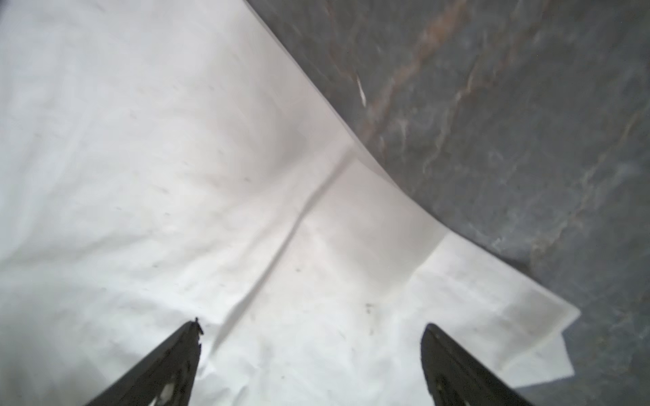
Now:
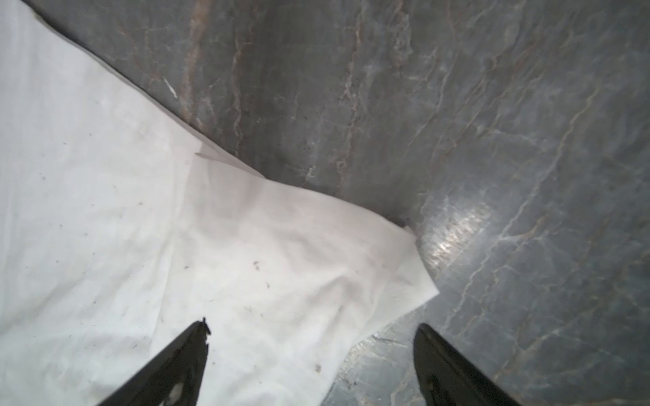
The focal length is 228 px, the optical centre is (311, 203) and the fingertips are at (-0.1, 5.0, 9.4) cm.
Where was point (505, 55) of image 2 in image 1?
out of view
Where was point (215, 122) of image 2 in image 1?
[403, 149]
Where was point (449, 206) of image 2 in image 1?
out of view
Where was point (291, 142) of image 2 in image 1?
[488, 204]
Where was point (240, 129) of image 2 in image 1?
[430, 169]
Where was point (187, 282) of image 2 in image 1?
[293, 285]
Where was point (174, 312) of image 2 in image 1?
[268, 313]
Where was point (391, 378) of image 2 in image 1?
out of view
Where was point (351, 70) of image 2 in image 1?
[600, 161]
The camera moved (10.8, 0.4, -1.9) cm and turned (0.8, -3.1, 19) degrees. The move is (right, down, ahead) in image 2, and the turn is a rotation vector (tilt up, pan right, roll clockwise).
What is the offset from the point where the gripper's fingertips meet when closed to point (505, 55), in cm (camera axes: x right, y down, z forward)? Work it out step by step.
Same point in image 1: out of view, so can't triangulate
Estimated depth ≈ 10.3 cm
Right of the camera ≈ 8.8 cm
Down from the camera ≈ -6.3 cm
From the fingertips = (right, down, depth) − fingertips = (8.8, -6.3, 10.3) − (-0.1, 5.0, 9.4) = (8.9, -11.3, 0.9) cm
Would the fingertips close on that exact spot? no
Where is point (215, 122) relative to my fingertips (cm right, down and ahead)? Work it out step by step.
Same point in image 1: (403, 149)
Lens distortion: small
With the camera's turn undone = (403, 149) rotated by (-0.8, 3.1, -19) degrees = (394, 122)
Disparity in x = 394 − 215 = 179 px
Pixels from centre = 394 − 311 = 83 px
Depth = (focal length × move right − pixels from centre × move ahead) / disparity = (228 × 10.8 − 83 × (-1.9)) / 179 = (2462.4 − (-157.7)) / 179 = 2620.1 / 179 = 14.6 cm
Right of the camera ≈ -6.1 cm
Down from the camera ≈ -4.9 cm
From the fingertips = (right, down, depth) − fingertips = (-6.1, -4.9, 14.6) − (-0.1, 5.0, 9.4) = (-6.0, -9.9, 5.2) cm
Would the fingertips close on that exact spot? no
